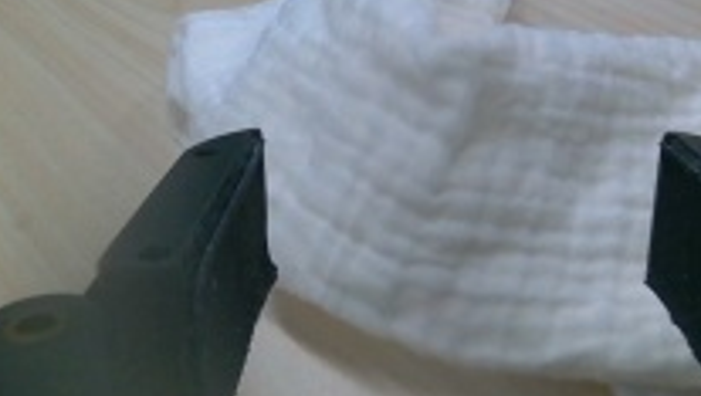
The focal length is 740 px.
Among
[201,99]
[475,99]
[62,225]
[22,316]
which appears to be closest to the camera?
[22,316]

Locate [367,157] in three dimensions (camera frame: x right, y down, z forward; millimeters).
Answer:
(4, -9, 162)

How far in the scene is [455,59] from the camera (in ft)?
0.49

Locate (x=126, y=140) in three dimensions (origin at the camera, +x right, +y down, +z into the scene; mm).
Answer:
(-72, -19, 243)

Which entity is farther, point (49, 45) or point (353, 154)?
point (49, 45)

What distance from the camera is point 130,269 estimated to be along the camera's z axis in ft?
0.23

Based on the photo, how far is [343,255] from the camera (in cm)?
16.4

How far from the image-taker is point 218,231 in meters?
0.08

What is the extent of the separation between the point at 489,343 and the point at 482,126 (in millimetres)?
46

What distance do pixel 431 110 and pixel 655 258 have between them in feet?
0.22

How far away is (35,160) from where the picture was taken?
248mm

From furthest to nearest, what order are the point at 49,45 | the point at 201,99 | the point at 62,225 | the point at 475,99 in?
the point at 49,45 → the point at 62,225 → the point at 201,99 → the point at 475,99

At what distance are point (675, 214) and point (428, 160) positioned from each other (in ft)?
0.23

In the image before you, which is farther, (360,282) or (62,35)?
(62,35)

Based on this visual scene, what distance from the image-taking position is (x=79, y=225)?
228mm

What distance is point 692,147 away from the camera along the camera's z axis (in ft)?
0.30

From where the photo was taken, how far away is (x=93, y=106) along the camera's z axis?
0.26 meters

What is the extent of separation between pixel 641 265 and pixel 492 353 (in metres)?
0.04

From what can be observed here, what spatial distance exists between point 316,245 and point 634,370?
73 mm

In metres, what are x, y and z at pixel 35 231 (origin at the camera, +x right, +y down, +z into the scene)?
(-0.095, 0.010, 0.231)

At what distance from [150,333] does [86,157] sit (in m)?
0.18

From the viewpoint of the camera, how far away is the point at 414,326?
160 mm

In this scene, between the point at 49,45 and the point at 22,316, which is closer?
the point at 22,316
